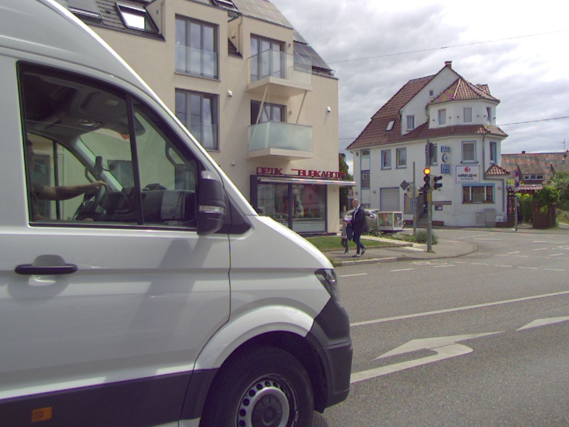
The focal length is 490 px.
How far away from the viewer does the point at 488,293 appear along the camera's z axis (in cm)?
915

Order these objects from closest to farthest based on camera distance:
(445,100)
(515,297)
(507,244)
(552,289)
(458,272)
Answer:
(515,297) → (552,289) → (458,272) → (507,244) → (445,100)

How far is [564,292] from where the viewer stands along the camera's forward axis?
375 inches

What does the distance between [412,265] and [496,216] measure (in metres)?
30.5

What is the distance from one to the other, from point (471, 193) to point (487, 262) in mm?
28705

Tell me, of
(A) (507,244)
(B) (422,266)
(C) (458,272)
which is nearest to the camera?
(C) (458,272)

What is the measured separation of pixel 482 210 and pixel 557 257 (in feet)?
83.0

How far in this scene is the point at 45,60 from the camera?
2.14m

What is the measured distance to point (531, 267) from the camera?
13.9 metres

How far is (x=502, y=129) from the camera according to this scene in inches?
1700

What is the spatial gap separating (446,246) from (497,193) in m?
23.8

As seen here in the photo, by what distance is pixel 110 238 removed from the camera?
7.40 feet

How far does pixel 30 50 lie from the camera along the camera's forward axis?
2108 millimetres

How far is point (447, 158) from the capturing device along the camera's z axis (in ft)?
139

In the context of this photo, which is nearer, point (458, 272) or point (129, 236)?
point (129, 236)

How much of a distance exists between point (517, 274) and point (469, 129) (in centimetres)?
3167

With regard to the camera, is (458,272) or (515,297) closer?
(515,297)

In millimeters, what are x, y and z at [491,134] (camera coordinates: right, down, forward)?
(17225, -6369, 42691)

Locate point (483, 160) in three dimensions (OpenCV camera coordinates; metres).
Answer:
(16.18, -4.20, 41.81)

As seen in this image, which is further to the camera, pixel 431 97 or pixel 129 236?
pixel 431 97

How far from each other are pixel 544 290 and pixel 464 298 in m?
1.99

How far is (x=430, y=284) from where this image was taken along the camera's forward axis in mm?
10259

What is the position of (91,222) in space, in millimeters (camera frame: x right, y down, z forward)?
(-917, 40, 2265)
